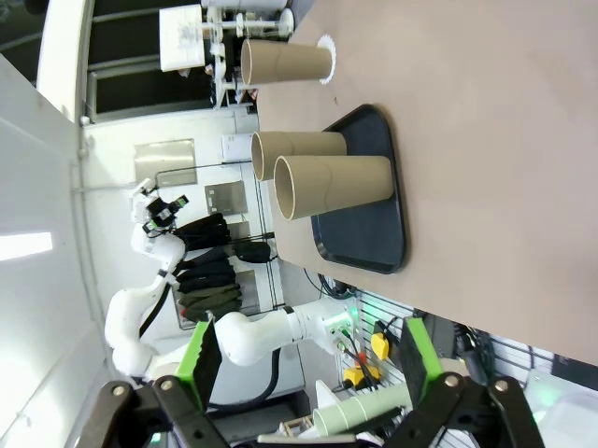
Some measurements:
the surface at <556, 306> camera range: 248 mm
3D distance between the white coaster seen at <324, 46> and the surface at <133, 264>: 3970 mm
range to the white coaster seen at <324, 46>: 591 mm
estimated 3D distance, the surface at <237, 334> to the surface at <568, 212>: 821 mm
